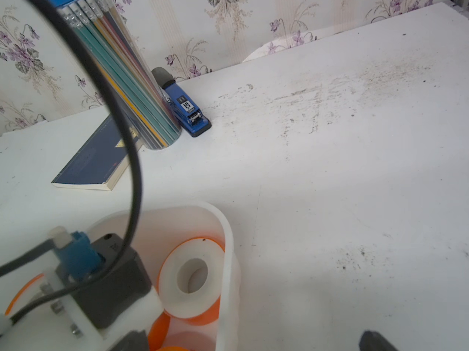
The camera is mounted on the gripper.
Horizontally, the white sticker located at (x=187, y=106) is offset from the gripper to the left.
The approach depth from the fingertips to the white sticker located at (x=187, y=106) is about thirty-four centimetres.
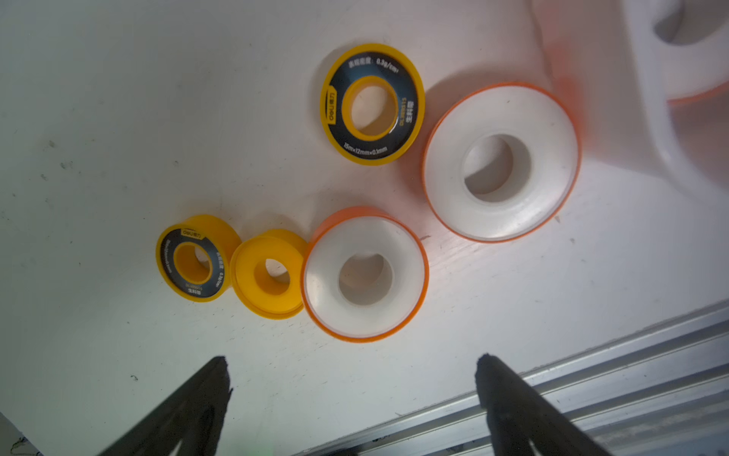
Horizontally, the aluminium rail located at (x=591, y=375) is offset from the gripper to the right.
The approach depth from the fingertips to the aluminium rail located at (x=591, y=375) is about five centimetres.
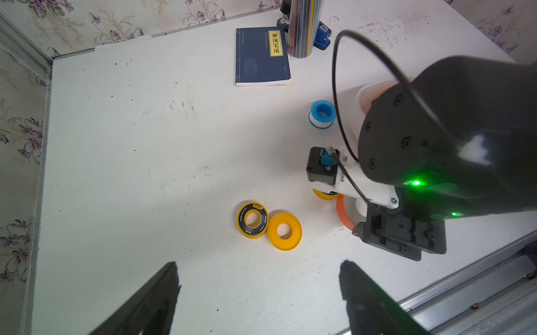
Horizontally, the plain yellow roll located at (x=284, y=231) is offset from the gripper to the right.
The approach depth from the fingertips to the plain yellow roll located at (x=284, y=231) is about eighteen centimetres.
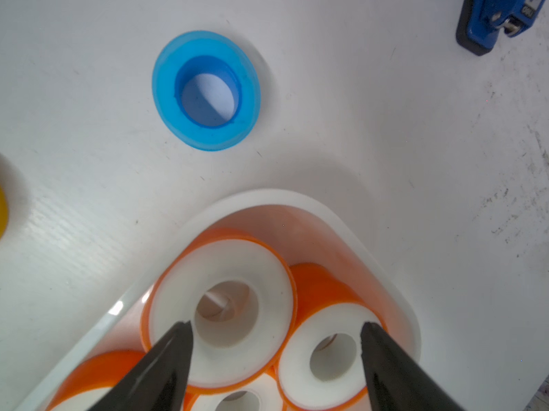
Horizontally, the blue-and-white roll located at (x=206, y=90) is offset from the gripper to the left.
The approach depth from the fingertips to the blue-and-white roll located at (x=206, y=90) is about nine centimetres.
